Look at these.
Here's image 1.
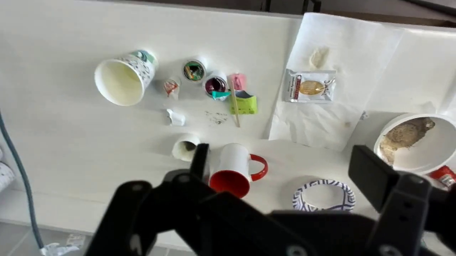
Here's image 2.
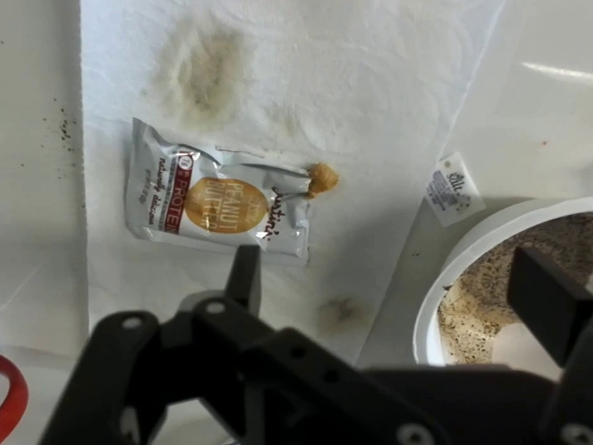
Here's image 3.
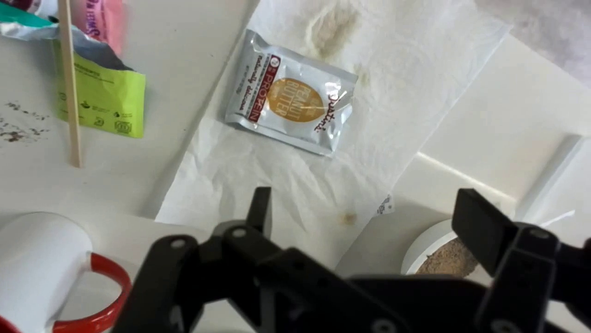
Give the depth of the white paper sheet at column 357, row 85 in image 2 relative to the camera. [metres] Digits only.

0.226

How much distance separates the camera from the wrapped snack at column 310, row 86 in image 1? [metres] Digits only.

0.522

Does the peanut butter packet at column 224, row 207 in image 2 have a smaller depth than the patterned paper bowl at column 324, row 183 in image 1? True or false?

True

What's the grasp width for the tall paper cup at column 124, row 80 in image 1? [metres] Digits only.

0.111

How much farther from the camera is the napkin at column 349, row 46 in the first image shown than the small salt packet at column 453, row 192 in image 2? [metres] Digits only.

0.224

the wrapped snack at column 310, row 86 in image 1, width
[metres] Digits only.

0.064

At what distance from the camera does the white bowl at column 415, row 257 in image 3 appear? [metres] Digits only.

0.294

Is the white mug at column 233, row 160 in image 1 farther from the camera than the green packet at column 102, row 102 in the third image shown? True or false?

True

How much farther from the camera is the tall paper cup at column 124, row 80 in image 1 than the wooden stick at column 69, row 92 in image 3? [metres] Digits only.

0.262

